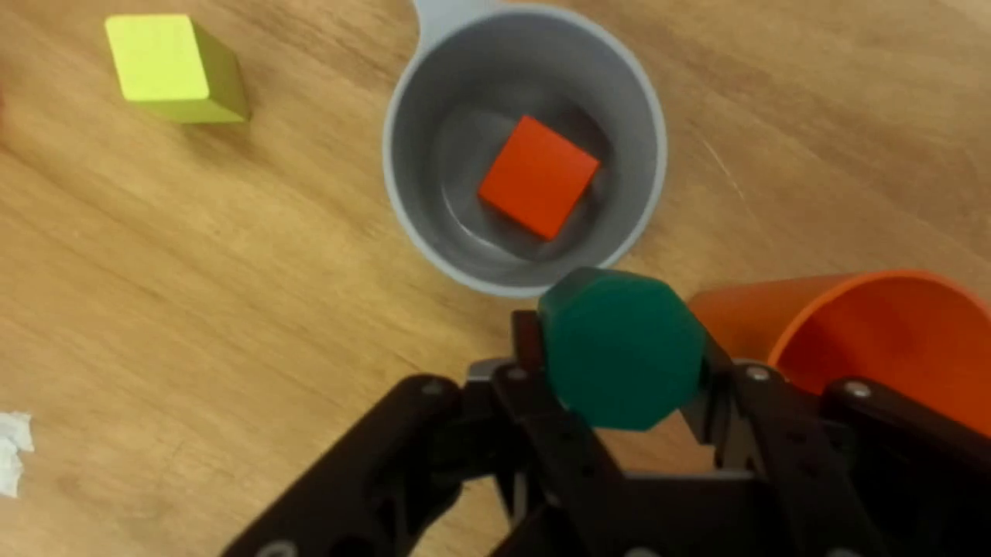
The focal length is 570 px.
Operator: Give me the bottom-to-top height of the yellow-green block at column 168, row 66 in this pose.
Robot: 3.4 cm.
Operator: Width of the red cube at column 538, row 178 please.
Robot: 3.1 cm.
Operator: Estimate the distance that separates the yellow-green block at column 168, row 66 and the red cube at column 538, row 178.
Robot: 13.0 cm.
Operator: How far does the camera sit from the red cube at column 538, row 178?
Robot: 19.6 cm.
